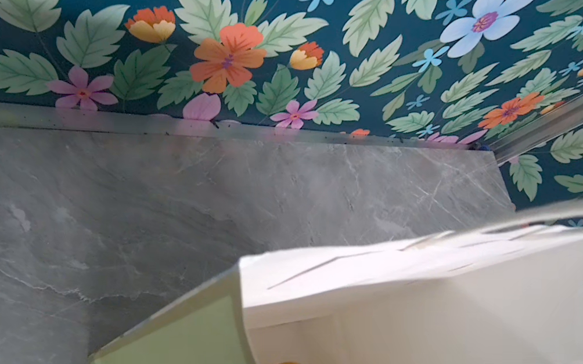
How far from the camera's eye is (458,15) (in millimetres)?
439

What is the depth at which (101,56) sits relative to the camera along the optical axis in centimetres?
33.2

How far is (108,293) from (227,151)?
19.2 centimetres

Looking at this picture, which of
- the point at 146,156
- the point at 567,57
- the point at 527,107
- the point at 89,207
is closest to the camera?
the point at 89,207

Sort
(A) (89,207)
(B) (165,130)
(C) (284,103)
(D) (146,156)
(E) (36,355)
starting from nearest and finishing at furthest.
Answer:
(E) (36,355) → (A) (89,207) → (D) (146,156) → (B) (165,130) → (C) (284,103)

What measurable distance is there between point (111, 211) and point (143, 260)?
5.1cm

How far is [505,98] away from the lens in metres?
0.636

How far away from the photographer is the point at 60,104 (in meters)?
0.360

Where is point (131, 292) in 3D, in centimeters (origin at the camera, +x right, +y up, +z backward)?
(-14.0, -9.0, -31.5)

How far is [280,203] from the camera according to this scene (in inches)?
17.52

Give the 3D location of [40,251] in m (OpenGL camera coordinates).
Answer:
(-0.204, -0.052, -0.288)

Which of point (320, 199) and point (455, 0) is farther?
point (320, 199)

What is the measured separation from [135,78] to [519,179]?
0.710 m

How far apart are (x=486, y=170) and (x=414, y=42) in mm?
361

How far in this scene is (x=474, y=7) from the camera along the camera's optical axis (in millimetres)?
438

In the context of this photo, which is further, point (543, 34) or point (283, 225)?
point (543, 34)

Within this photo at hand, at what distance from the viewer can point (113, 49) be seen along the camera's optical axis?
0.330 metres

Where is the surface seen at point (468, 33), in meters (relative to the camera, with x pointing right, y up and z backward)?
(0.184, 0.143, -0.472)

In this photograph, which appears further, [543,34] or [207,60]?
[543,34]

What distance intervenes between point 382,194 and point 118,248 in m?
0.355

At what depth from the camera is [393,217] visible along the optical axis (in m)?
0.544

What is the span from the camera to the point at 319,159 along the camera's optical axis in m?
0.508

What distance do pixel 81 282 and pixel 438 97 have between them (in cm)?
49.3
